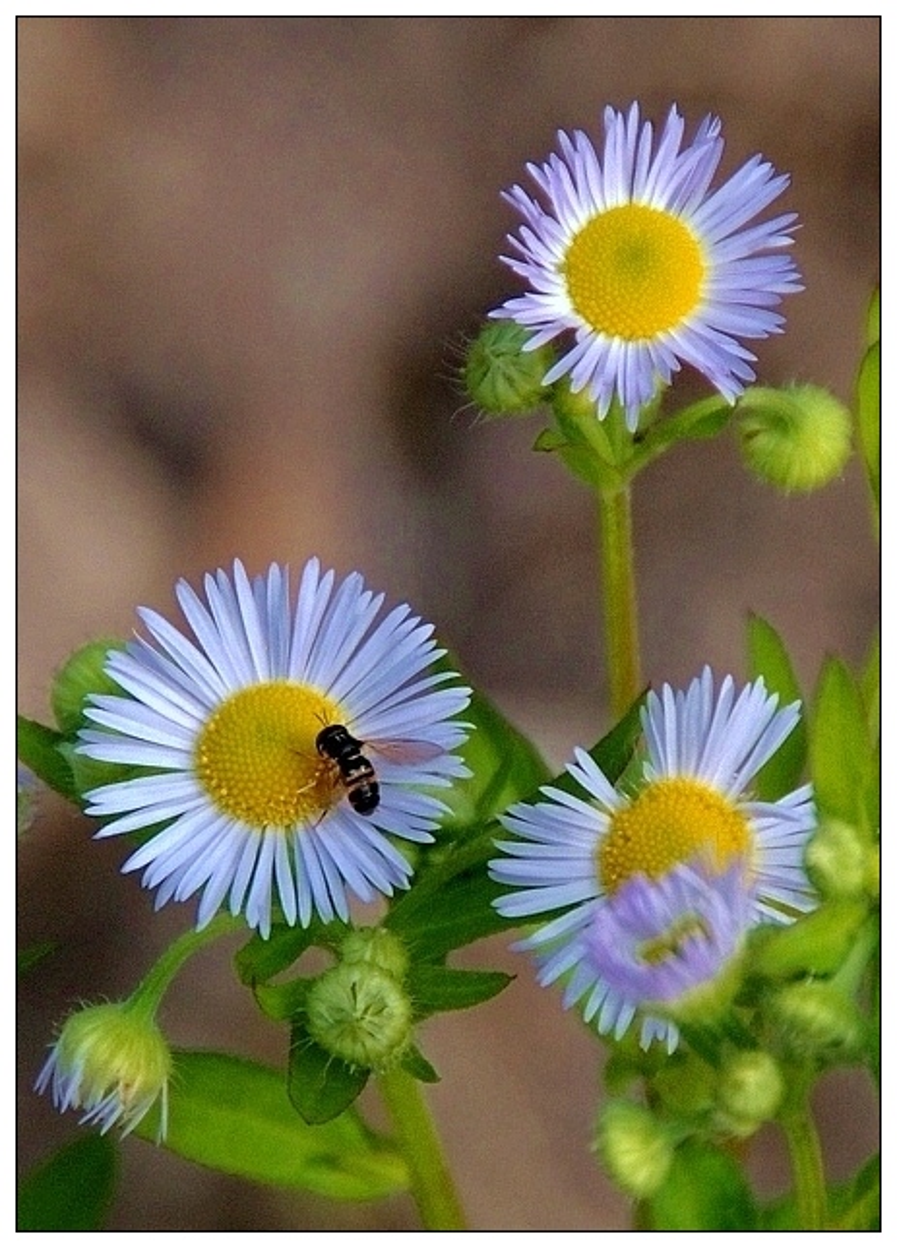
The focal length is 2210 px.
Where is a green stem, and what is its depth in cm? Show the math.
Location: (618, 597)
Edges: (615, 489), (624, 712)
Span in pixels = sqrt((624 - 615)^2 + (712 - 489)^2) = 223 px
Actual span: about 1.2 cm
Distance = focal length * actual span / span in pixels = 2210 * 1.2 / 223 = 11.9 cm
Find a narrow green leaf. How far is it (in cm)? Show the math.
Location: (270, 1132)
Edges: (171, 1093), (405, 1186)
Span in pixels = sqrt((405 - 171)^2 + (1186 - 1093)^2) = 252 px
Actual span: about 1.3 cm
Distance = focal length * actual span / span in pixels = 2210 * 1.3 / 252 = 11.4 cm
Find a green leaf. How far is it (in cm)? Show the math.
Location: (465, 874)
Edges: (409, 944), (642, 700)
Span in pixels = sqrt((642 - 409)^2 + (944 - 700)^2) = 337 px
Actual span: about 1.6 cm
Distance = focal length * actual span / span in pixels = 2210 * 1.6 / 337 = 10.5 cm
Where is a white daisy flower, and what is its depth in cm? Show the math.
Location: (274, 748)
Edges: (99, 834), (444, 652)
Span in pixels = sqrt((444 - 99)^2 + (834 - 652)^2) = 390 px
Actual span: about 1.9 cm
Distance = focal length * actual span / span in pixels = 2210 * 1.9 / 390 = 10.8 cm
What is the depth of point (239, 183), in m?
0.129
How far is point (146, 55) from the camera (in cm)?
12.6
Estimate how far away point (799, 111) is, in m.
0.125
